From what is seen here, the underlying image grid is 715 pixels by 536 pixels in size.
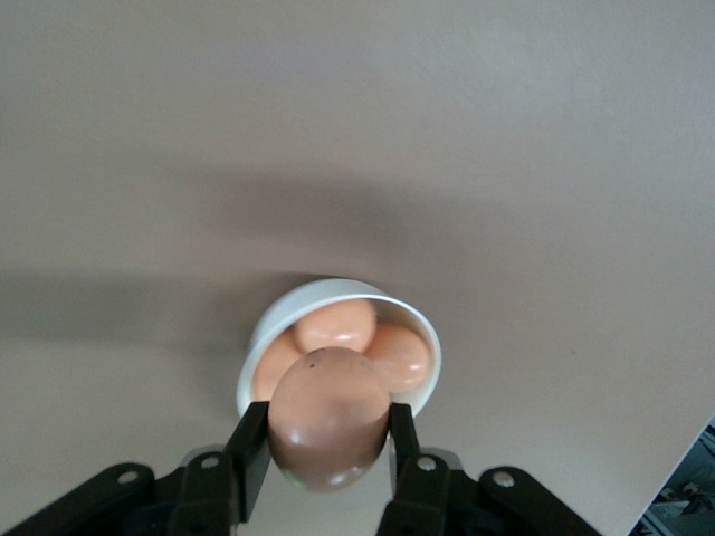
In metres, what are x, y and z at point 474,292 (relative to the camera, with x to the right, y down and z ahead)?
(0.081, 0.016, 0.309)

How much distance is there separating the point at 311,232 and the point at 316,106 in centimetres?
7.0

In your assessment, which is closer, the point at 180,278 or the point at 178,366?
the point at 180,278

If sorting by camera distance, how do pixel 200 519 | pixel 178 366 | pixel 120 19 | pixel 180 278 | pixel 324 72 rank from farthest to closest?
pixel 178 366 → pixel 180 278 → pixel 324 72 → pixel 120 19 → pixel 200 519

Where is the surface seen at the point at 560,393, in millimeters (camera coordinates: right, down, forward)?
(182, 113, 391)

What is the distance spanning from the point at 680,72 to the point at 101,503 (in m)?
0.379

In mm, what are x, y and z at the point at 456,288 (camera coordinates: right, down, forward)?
(67, 13, 303)

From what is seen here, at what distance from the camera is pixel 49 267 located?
0.714 feet

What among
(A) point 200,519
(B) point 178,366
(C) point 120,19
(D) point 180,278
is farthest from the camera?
(B) point 178,366

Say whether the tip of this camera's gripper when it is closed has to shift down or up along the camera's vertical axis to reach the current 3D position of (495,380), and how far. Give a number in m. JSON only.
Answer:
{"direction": "down", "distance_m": 0.032}

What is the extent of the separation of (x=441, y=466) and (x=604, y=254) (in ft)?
0.931

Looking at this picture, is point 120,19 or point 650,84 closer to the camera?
point 120,19

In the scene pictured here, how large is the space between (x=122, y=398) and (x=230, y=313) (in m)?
0.085

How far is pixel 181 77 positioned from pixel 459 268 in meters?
0.200

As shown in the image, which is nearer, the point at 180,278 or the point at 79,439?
the point at 180,278

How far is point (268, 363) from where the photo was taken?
9.50 inches

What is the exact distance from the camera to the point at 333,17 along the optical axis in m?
0.209

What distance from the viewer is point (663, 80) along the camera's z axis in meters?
0.283

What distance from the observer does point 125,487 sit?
0.104 m

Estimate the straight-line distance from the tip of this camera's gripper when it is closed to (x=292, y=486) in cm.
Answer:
20.9

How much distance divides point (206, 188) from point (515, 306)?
0.769ft

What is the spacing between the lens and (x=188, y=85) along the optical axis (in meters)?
0.203

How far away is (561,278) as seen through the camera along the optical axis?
1.083 feet

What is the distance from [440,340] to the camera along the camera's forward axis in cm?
31.9

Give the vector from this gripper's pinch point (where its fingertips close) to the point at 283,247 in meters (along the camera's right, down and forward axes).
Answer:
(-0.034, -0.073, 0.087)

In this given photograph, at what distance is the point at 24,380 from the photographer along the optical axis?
0.238m

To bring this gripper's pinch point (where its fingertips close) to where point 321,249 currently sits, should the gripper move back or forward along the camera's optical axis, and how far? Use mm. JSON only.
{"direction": "forward", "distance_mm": 95}
